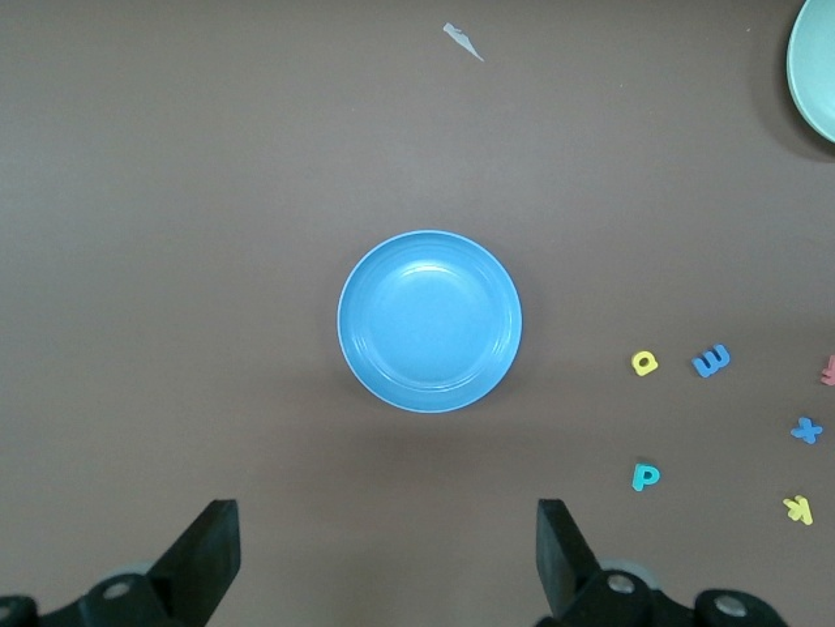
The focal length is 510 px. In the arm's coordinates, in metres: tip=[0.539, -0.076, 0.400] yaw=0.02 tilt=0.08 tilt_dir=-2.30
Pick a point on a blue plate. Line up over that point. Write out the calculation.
Blue plate: at (431, 310)
Going straight down, the gripper lands at: (431, 322)
Offset right in the picture ≈ -0.001 m
Offset up in the picture ≈ 0.013 m
Picture right, in the arm's axes = (cos(yaw), sin(yaw)) = (cos(0.02), sin(0.02)) = (1.000, 0.020)
Picture up, in the arm's axes = (-sin(yaw), cos(yaw)) = (-0.020, 1.000)
Move = offset right × picture right + offset up × picture up = -0.001 × (1.000, 0.020) + 0.013 × (-0.020, 1.000) = (-0.001, 0.013) m
Goal = tip + move = (0.539, -0.076) + (-0.001, 0.013) = (0.538, -0.063) m
Distance to move = √((-0.001)² + 0.013²) = 0.013 m
Lined up before moving (within 0.02 m)? 0.013 < 0.02, so yes
